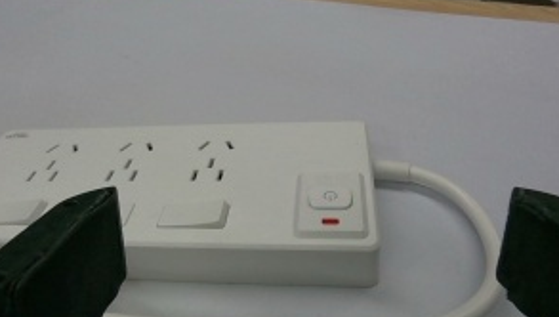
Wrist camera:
> Give a pixel on the power button, and its distance along the optical axis in centimetres.
(329, 199), 17.5 cm
> Okay, the surface at (54, 29) versus the power strip at (153, 199): which one's closer to the camera?
The power strip at (153, 199)
> distance camera the surface at (277, 222)
Measure in centimetres.
16.8 cm
